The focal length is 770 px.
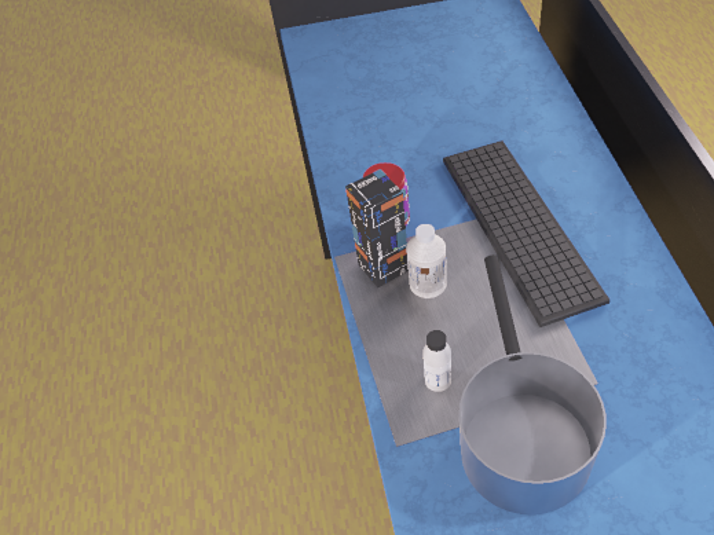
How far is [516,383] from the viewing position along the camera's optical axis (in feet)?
3.75

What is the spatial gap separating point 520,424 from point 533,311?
0.21 m

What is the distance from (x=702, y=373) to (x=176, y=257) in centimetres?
184.2

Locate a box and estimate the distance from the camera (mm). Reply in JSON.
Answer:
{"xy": [379, 227], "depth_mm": 1229}

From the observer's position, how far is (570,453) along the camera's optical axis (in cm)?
109.9

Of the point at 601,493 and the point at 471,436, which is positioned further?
the point at 471,436

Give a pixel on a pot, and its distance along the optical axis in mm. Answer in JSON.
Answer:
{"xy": [528, 422], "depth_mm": 1138}

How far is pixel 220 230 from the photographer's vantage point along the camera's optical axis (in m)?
2.66

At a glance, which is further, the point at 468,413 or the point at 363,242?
the point at 363,242

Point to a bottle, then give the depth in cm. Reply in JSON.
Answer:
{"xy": [436, 361], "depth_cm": 112.8}

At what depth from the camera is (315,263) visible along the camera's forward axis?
2521mm

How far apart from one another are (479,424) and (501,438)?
4.0 centimetres

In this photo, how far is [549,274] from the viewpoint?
129.6 centimetres

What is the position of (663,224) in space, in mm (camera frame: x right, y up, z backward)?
(624, 87, -1512)

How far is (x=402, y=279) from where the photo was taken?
4.407 feet

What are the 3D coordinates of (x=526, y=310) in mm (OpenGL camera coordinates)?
(286, -72, -1274)

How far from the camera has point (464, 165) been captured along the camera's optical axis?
4.869 ft

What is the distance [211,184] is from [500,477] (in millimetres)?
2034

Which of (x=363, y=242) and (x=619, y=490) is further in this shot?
(x=363, y=242)

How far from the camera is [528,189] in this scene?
1.43 metres
